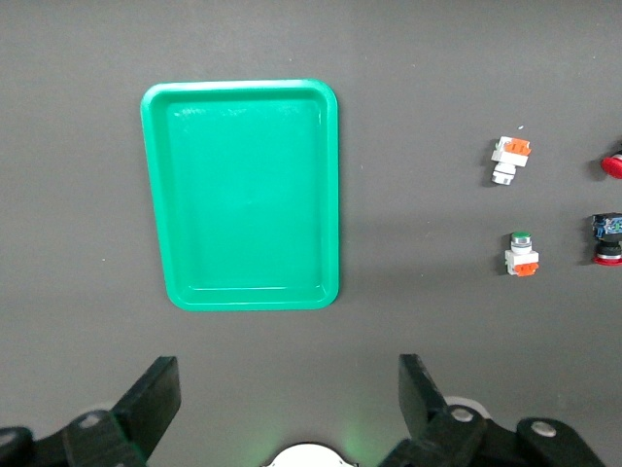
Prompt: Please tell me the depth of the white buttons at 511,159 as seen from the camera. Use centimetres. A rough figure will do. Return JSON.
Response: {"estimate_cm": 52}

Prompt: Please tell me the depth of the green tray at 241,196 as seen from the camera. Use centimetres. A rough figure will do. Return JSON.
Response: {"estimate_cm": 56}

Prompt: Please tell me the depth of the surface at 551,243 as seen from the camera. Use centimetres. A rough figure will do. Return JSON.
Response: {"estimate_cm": 58}

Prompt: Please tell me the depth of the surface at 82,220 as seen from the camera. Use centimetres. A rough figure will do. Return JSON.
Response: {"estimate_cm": 58}

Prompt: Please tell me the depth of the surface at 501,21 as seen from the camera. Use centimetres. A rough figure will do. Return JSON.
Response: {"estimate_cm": 50}

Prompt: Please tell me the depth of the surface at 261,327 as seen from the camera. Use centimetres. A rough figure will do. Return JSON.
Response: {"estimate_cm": 63}

